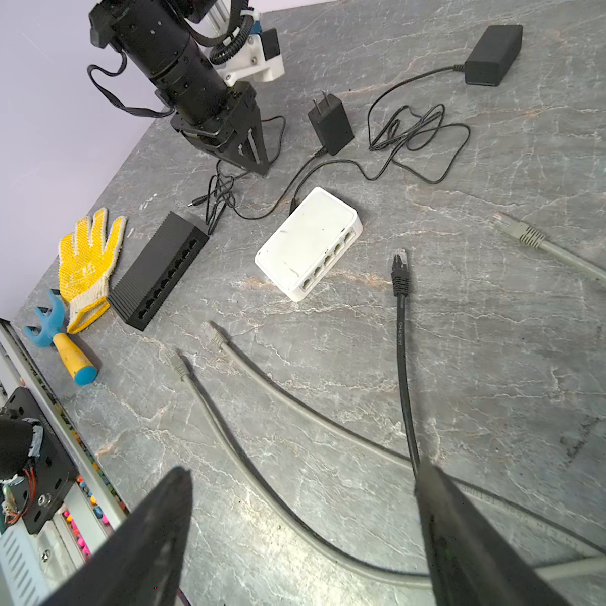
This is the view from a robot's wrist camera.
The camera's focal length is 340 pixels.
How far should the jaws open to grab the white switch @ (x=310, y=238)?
72 millimetres.

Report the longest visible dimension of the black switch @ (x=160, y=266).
141 millimetres.

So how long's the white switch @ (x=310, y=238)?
105 millimetres.

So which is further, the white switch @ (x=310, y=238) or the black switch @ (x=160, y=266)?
The black switch.

